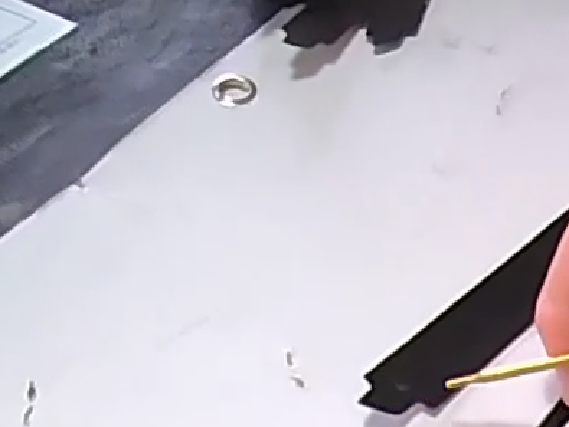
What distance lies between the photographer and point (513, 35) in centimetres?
33.6

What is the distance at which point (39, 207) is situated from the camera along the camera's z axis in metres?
0.274

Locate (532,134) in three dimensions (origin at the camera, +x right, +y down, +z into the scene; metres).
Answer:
(0.087, -0.028, 0.297)

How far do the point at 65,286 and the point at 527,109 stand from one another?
170 mm

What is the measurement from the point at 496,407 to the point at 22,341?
12.9 centimetres

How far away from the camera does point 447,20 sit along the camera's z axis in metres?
0.339

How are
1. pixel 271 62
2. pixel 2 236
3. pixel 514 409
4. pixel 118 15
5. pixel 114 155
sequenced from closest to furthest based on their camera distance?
pixel 514 409, pixel 2 236, pixel 114 155, pixel 271 62, pixel 118 15

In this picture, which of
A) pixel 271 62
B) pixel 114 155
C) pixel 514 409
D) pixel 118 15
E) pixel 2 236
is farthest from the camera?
pixel 118 15

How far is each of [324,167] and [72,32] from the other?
13.3 centimetres

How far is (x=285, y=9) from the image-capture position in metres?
0.336

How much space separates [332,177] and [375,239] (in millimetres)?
29

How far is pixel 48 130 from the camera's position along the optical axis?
30.4 cm

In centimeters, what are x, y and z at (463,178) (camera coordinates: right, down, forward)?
(5.9, -1.1, 28.3)

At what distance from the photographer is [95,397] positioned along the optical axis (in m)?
0.227

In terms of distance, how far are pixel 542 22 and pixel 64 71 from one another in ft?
0.623

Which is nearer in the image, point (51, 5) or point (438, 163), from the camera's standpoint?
point (438, 163)

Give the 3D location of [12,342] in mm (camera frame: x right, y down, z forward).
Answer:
(-75, 36, 237)

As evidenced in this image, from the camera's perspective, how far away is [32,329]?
240mm

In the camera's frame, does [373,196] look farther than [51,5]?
No

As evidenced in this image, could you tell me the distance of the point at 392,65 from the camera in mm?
324

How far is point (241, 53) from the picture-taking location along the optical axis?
326 millimetres

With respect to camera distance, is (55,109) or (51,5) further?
(51,5)

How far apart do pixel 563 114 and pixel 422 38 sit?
0.219ft
